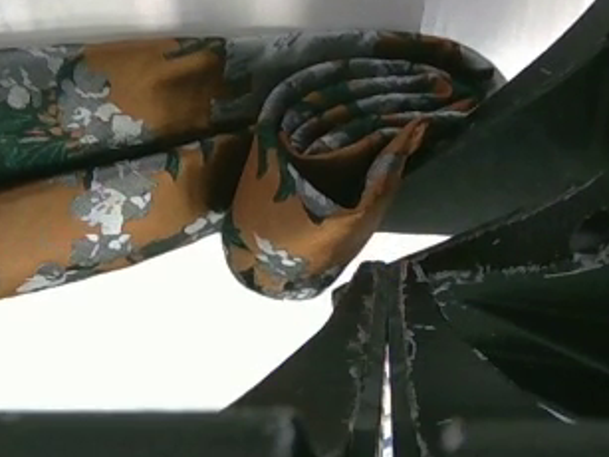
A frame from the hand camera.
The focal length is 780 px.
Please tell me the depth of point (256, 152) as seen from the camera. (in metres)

0.183

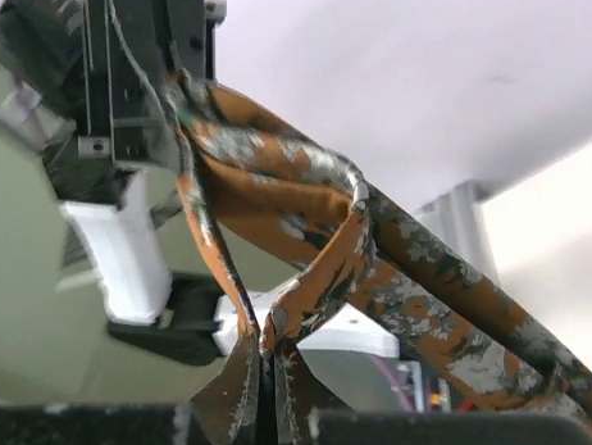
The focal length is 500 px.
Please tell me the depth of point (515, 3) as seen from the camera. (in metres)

0.605

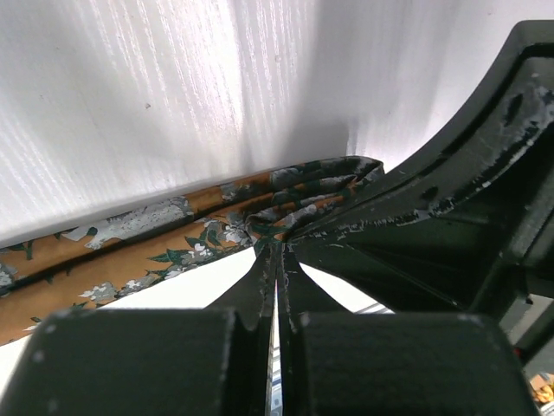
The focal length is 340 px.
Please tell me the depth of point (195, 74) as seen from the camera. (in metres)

0.127

